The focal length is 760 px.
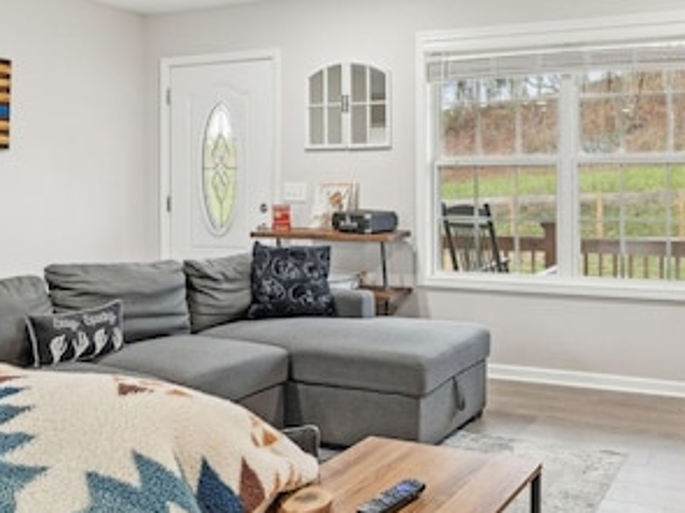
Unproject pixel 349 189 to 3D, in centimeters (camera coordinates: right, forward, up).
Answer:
(7, 532, 47)

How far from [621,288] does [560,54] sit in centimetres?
149

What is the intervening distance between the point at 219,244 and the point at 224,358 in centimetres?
267

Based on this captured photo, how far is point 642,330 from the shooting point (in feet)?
14.2

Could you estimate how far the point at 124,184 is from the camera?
6181 millimetres

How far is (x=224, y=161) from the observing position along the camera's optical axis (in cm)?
599

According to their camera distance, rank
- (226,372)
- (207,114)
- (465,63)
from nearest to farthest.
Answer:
(226,372) → (465,63) → (207,114)

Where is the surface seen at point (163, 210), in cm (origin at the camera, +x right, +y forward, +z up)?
(-137, 630, 38)

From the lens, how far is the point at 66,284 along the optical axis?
12.5 ft

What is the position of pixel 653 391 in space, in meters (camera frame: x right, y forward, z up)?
(1.84, 4.29, -0.80)

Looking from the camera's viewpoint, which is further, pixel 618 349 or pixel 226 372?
pixel 618 349

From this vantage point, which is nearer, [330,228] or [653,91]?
[653,91]

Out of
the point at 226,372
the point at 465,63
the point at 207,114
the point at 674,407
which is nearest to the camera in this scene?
the point at 226,372

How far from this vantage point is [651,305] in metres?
4.29

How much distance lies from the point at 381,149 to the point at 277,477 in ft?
13.1

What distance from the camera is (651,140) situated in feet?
14.2

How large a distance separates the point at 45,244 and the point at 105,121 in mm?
1025

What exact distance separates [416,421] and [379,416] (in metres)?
0.18

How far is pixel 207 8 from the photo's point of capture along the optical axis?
19.4 ft

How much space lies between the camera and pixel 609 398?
426cm

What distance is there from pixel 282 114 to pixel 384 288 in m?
1.55

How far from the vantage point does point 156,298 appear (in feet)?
13.1
